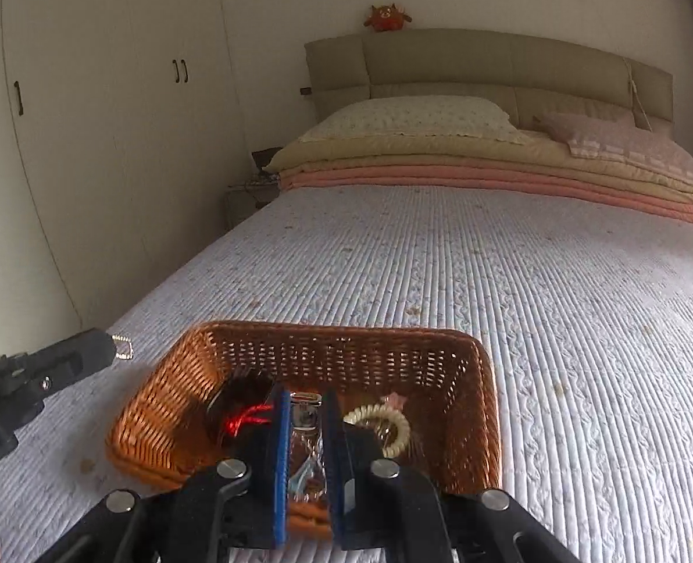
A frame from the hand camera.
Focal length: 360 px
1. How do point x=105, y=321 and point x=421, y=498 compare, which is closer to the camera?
Point x=421, y=498, I think.
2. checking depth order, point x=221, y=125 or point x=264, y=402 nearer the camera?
Going with point x=264, y=402.
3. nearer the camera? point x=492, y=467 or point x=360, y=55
Pretty sure it's point x=492, y=467.
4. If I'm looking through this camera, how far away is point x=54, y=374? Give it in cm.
About 10.7 cm from the camera.
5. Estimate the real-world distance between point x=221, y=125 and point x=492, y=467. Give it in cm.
Around 196.2 cm.
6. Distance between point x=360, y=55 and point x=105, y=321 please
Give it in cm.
Best guess: 156.7 cm.
